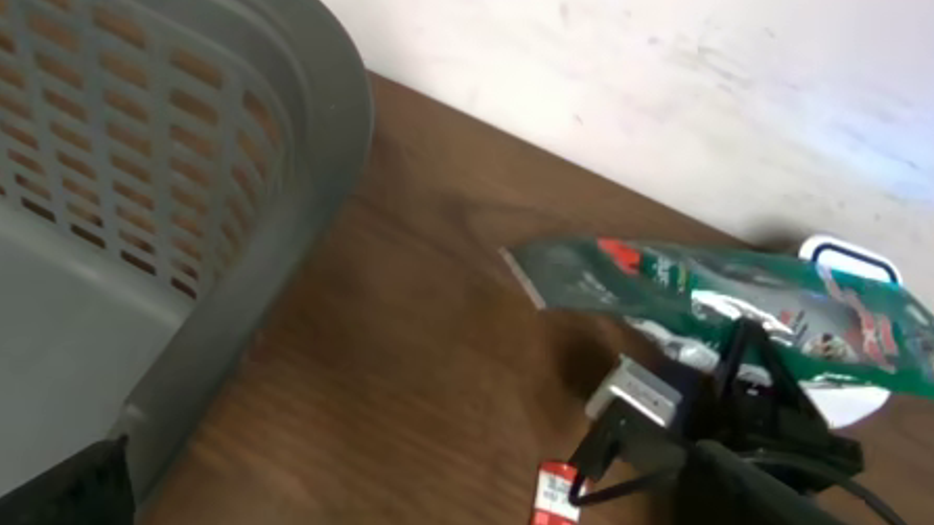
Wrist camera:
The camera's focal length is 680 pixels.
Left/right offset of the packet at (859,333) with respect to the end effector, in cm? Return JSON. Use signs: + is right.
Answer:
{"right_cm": 28.4}
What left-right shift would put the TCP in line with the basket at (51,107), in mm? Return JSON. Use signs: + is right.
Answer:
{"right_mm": -174}
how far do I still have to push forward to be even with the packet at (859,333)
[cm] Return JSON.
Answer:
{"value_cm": 27.9}
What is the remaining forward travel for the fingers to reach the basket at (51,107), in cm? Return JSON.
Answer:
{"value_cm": 25.7}
